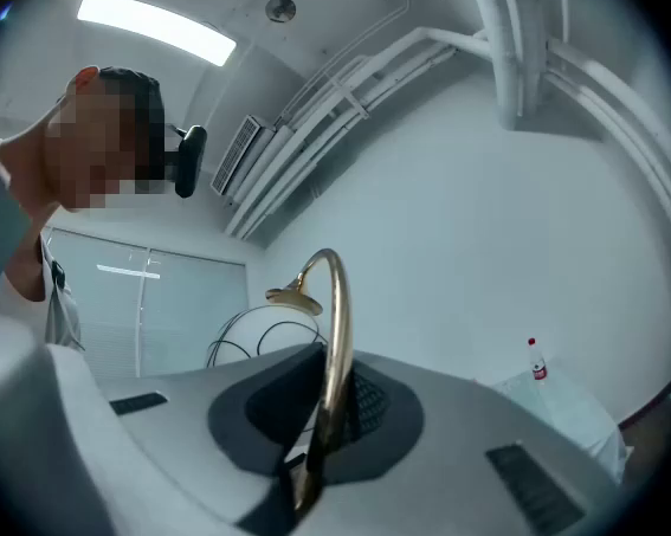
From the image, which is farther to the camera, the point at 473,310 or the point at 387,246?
the point at 387,246

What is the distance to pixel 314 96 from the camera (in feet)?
3.621

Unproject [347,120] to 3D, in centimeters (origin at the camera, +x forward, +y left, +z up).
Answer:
(116.8, -11.3, 118.6)

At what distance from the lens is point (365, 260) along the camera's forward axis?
52.68 inches

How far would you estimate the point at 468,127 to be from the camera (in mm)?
874

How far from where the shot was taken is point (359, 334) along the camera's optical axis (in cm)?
129.1

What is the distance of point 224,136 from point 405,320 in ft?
8.692

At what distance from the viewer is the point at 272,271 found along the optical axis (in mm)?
2156

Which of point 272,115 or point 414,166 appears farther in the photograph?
point 272,115

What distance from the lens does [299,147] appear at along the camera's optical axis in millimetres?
1388

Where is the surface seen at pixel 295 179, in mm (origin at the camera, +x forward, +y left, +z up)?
(1585, 387, 865)

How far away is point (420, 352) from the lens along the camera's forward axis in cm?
100.4

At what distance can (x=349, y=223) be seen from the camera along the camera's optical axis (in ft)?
4.836

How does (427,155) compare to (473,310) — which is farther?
(427,155)

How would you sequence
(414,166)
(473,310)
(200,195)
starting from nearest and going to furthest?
(473,310), (414,166), (200,195)

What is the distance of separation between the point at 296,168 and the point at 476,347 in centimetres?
189.0

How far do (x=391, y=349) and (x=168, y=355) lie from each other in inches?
76.09

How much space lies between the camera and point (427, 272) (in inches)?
41.07

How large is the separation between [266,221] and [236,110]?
151.7 cm

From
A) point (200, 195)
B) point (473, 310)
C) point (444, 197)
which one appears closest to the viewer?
point (473, 310)

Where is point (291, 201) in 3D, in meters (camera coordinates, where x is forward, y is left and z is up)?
(2.090, 0.544, 0.827)

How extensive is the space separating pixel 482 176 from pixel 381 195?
71.1 cm

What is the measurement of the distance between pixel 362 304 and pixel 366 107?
1541 millimetres
